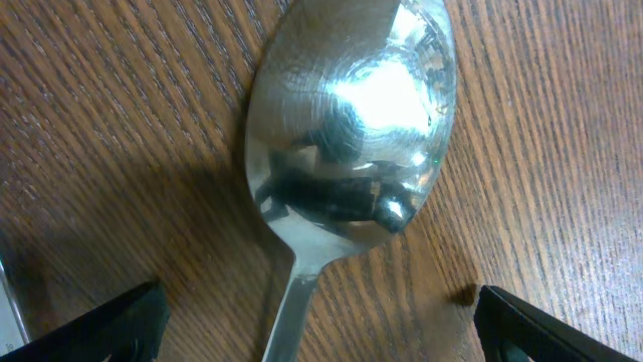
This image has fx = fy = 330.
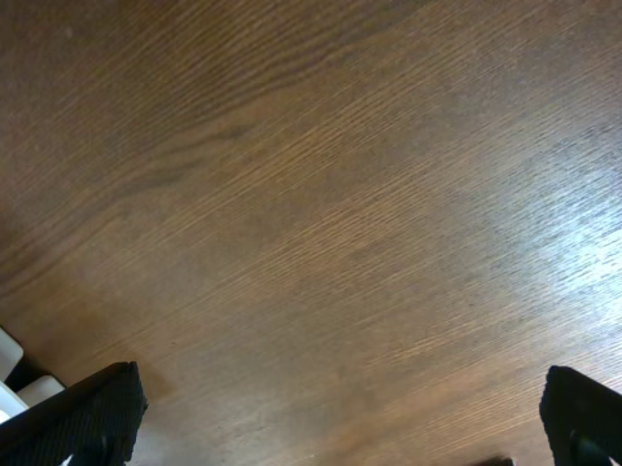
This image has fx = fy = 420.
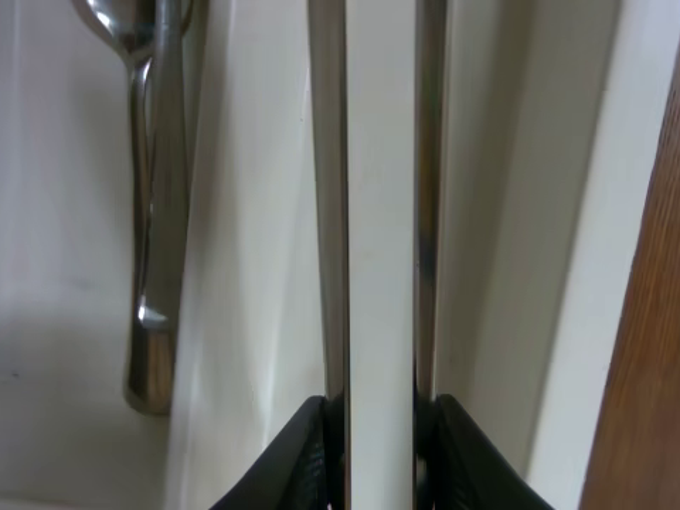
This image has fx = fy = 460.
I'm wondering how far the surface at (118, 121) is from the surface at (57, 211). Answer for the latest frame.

About 4.1 cm.

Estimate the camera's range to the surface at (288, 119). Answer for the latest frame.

About 16.3 cm.

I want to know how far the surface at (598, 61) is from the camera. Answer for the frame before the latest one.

About 20.5 cm.

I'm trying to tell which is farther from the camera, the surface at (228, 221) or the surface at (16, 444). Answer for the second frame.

The surface at (228, 221).

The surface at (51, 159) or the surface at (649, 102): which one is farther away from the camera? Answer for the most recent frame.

The surface at (51, 159).

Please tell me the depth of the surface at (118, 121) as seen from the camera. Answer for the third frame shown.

About 17.1 cm.

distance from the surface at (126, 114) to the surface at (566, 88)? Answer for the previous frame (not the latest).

About 24.6 cm.

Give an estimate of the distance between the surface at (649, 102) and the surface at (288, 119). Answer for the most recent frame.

About 11.0 cm.

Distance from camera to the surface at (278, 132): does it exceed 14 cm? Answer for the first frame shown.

No.

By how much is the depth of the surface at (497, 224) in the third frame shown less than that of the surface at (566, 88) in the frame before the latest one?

5.6 cm.

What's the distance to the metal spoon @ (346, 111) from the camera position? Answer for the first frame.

About 7.1 cm.

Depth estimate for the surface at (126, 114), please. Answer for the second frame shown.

About 25.1 cm.

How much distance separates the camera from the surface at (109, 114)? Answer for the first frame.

About 7.7 cm.

